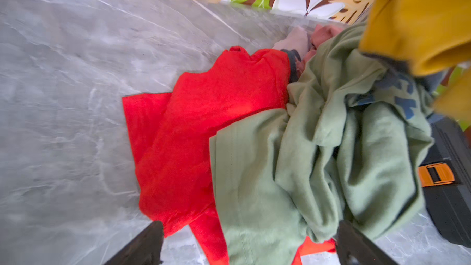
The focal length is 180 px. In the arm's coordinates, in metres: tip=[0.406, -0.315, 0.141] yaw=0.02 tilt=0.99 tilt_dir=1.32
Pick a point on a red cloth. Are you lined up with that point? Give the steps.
Red cloth: pixel (173, 122)
Spot straight below the gripper: (208, 231)
Gap right in the picture ≈ -0.053 m
Gap up in the picture ≈ 0.101 m
Picture right, in the arm's axes = (cos(yaw), sin(yaw)) = (cos(0.02), sin(0.02)) = (1.000, 0.020)
Picture up, in the arm's axes = (-sin(yaw), cos(yaw)) = (-0.020, 1.000)
Move = gap right * picture right + gap up * picture up = -0.053 * (1.000, 0.020) + 0.101 * (-0.020, 1.000) = (-0.055, 0.100) m
New position = tip + move = (0.406, -0.315) + (-0.055, 0.100) = (0.351, -0.215) m
Length of the move = sqrt((-0.055)^2 + 0.100^2) = 0.114 m
Lined up (within 0.02 m)? 0.114 >= 0.02, so no
